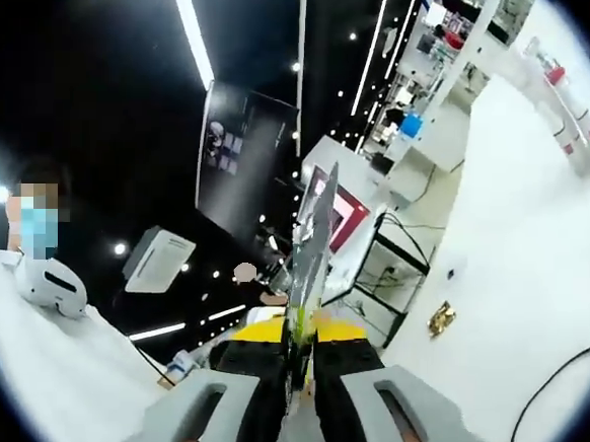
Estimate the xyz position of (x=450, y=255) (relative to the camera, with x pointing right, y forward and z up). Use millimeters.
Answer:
(353, 390, -78)

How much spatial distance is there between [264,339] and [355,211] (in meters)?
0.582

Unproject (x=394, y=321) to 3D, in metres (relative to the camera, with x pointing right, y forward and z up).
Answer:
(0.895, 1.625, -0.906)

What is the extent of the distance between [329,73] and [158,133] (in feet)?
11.486

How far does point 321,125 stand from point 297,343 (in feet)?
17.694

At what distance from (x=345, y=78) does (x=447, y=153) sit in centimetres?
315.2

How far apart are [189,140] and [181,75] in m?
0.786

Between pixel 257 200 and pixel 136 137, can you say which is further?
pixel 136 137

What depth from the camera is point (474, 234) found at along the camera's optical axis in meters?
0.330

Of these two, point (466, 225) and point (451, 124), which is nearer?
point (466, 225)

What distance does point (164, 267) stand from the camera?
8.105 feet

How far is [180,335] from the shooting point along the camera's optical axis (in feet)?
13.612

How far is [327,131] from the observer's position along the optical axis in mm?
5287

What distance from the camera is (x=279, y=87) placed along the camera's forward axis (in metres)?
2.751

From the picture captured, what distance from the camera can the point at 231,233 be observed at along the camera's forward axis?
93.5 centimetres

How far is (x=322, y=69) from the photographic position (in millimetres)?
3312

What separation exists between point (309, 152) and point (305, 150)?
11.2 centimetres

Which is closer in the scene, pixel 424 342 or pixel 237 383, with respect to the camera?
pixel 237 383

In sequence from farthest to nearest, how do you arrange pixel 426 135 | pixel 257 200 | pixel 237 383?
1. pixel 426 135
2. pixel 257 200
3. pixel 237 383

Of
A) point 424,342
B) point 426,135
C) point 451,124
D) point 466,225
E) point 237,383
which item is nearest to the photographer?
point 237,383

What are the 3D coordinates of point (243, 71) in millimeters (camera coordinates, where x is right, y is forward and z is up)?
(-615, 2047, 1780)

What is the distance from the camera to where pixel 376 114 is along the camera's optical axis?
500.5 centimetres

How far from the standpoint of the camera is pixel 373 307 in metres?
1.743
